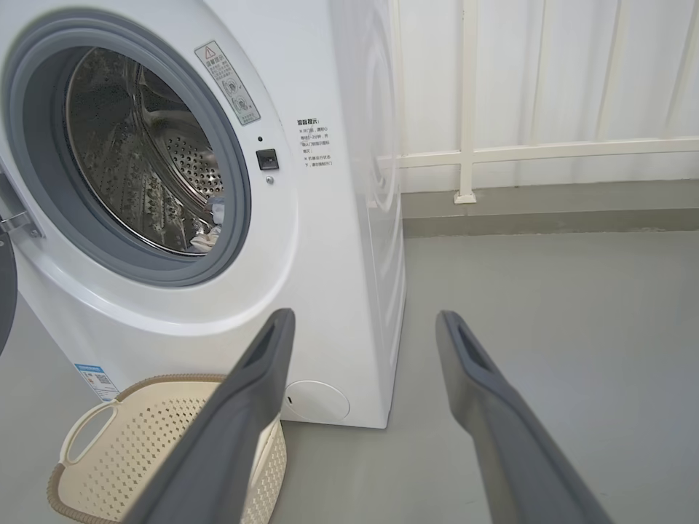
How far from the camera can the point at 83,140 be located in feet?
1.72

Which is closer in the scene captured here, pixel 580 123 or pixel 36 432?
pixel 36 432

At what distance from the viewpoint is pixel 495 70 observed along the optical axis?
1.02m

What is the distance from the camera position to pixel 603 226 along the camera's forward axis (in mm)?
1054

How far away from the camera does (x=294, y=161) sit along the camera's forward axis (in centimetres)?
36.4

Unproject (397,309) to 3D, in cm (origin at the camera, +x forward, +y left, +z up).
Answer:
(67.6, -9.3, -9.1)

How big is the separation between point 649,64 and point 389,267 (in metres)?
1.01

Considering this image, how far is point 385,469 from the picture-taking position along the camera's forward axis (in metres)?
0.52

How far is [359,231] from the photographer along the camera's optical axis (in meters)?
0.39

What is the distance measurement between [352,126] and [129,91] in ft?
1.65

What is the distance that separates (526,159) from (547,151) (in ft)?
0.20

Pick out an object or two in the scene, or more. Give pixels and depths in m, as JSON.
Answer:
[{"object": "white railing", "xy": [544, 150], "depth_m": 1.066}]

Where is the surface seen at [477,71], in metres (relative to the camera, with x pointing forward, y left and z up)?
(1.030, -0.373, 0.554)

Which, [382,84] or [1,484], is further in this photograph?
[1,484]

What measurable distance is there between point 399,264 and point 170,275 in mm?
396

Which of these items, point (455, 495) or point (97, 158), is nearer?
point (455, 495)

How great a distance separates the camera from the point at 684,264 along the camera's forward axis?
860 millimetres

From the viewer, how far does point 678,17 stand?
34.38 inches
